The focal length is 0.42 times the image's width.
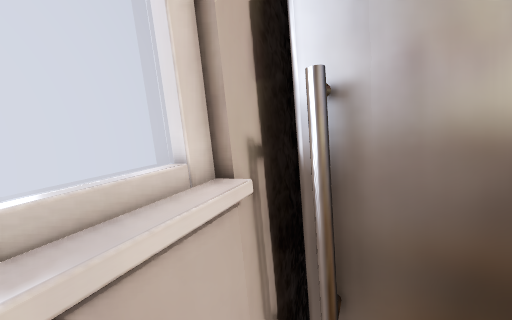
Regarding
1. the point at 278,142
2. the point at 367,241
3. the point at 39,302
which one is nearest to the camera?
the point at 39,302

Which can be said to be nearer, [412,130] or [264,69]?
[412,130]

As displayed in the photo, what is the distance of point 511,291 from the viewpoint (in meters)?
0.243

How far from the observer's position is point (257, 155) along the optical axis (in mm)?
373

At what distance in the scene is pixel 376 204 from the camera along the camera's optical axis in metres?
0.289

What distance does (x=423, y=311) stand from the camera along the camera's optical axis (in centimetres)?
28.5

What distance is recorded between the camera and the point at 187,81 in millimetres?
277

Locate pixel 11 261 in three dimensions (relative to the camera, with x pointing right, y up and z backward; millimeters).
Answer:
(-144, -60, -133)

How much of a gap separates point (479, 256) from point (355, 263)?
132mm

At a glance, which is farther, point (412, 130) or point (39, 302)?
point (412, 130)

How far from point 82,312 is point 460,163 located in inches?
14.21

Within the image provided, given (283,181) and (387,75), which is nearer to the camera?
(387,75)

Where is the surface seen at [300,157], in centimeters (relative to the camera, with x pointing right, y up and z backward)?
(6.4, 0.4, -32.6)

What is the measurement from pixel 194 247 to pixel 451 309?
0.313 meters

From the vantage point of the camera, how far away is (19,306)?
10.0 centimetres

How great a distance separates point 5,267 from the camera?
0.127 m

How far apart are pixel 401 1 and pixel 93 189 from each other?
354 mm

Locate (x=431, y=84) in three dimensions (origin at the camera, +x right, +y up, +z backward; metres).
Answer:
(0.190, 0.082, -0.245)

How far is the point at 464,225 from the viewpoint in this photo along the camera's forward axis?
25.2 cm

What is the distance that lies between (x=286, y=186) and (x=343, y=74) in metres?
0.271

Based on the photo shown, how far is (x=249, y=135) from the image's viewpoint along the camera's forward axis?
1.150ft

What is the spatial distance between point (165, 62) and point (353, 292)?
0.394m

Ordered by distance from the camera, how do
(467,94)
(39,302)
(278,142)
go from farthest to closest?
(278,142)
(467,94)
(39,302)
